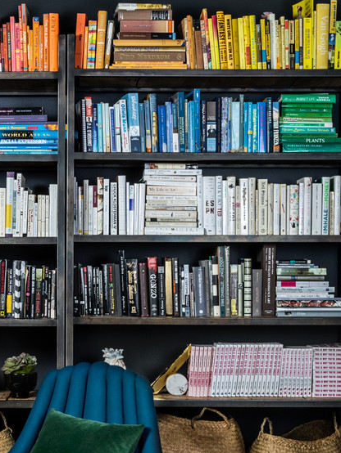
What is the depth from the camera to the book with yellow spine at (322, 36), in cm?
310.7
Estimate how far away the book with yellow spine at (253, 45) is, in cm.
313.3
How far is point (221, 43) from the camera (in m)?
3.146
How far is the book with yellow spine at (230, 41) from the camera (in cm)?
314.3
